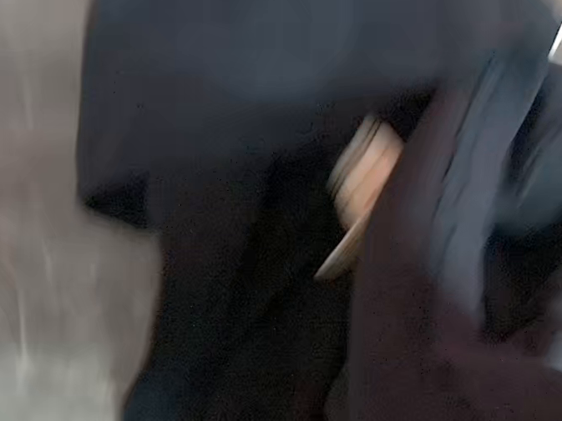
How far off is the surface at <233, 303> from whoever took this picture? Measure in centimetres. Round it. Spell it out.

Twenty-one centimetres.

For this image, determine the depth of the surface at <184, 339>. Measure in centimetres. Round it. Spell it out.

Twenty-one centimetres.

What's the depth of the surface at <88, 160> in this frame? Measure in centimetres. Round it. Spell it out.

Twenty-three centimetres.

